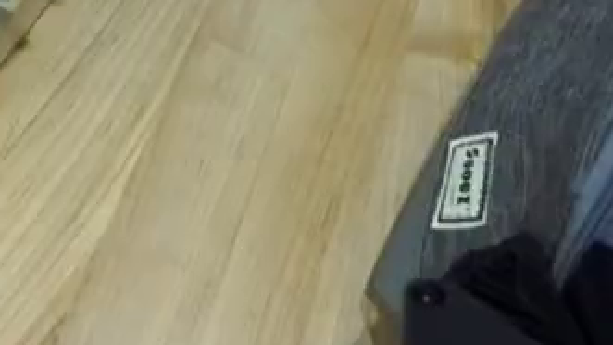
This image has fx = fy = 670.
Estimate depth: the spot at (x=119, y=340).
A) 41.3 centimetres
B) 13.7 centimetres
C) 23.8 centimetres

C) 23.8 centimetres

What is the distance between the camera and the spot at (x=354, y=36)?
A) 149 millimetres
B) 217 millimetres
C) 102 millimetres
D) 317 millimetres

D) 317 millimetres

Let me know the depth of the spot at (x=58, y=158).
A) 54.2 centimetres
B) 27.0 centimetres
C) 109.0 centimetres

B) 27.0 centimetres

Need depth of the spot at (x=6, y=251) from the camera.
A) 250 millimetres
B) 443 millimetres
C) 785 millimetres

A) 250 millimetres

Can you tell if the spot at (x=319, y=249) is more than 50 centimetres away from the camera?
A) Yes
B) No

B) No

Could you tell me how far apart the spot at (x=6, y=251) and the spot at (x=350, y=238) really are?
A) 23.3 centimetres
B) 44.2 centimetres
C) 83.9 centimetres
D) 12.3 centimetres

D) 12.3 centimetres

